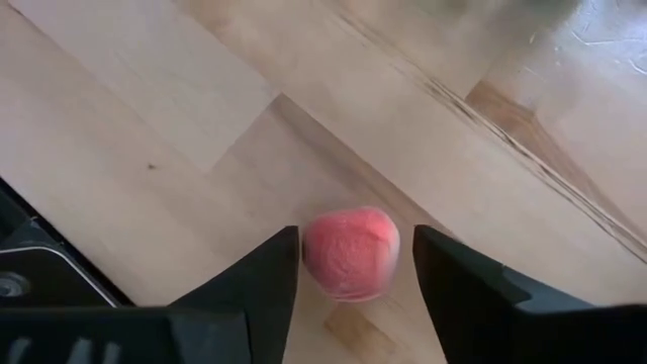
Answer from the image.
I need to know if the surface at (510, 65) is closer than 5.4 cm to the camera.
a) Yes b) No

b

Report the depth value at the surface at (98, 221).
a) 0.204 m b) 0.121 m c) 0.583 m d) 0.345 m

b

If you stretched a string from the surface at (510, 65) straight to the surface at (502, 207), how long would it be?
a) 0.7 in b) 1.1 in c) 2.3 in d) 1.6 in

c

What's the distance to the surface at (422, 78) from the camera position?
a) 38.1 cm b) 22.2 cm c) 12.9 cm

c

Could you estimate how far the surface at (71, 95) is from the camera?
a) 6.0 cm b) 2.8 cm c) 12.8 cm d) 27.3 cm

c

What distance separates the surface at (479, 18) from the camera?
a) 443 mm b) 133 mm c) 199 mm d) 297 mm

b

